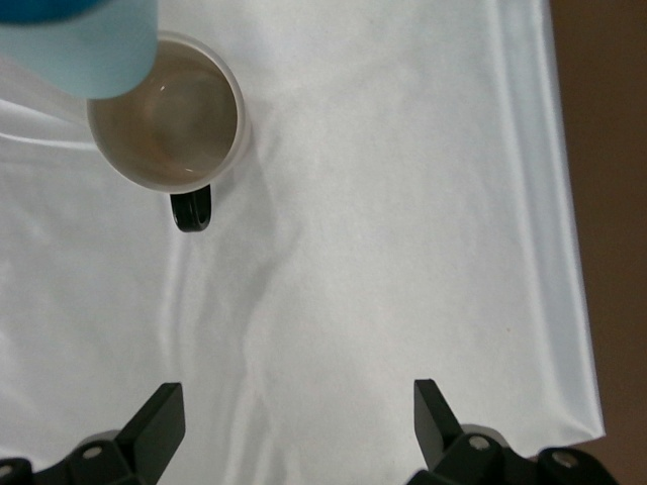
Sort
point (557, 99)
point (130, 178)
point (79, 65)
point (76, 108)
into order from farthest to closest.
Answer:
point (557, 99) → point (76, 108) → point (130, 178) → point (79, 65)

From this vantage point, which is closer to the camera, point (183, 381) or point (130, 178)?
point (130, 178)

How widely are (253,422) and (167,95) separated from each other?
0.306 metres

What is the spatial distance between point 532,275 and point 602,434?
20.8 cm

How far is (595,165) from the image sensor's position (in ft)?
1.170

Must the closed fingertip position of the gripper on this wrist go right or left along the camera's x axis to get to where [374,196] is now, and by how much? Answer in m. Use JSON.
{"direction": "right", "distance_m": 0.053}

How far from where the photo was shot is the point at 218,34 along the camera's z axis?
30.3 centimetres

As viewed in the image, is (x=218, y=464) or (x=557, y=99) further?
(x=218, y=464)

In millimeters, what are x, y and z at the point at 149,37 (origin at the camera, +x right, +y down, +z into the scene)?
(-107, -125, 235)

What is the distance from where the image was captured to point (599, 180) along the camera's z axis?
36.0 cm

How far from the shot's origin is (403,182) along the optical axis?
1.126ft

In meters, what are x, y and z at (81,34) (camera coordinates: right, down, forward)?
(-0.105, -0.090, 0.167)

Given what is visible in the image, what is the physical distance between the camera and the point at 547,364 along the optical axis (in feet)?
1.298

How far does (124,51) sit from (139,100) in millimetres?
104

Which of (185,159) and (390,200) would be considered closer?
(185,159)

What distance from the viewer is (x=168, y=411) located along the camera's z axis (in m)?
0.134

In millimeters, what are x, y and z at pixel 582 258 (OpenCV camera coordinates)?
(248, 14, 375)

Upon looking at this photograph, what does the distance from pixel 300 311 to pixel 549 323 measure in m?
0.247

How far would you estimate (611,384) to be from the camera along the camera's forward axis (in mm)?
408

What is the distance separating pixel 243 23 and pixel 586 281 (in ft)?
1.281

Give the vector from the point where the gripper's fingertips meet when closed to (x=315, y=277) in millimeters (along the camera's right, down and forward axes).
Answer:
(2, -30, 191)

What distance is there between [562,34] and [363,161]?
0.653ft

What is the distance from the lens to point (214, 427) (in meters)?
0.377

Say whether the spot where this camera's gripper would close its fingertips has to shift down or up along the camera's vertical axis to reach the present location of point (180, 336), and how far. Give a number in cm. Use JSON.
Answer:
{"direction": "down", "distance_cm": 2.5}

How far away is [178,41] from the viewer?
25.7 centimetres

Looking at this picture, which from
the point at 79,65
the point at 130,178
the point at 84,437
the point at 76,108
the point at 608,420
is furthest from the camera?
the point at 608,420

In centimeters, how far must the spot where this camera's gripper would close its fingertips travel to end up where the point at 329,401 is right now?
23.9
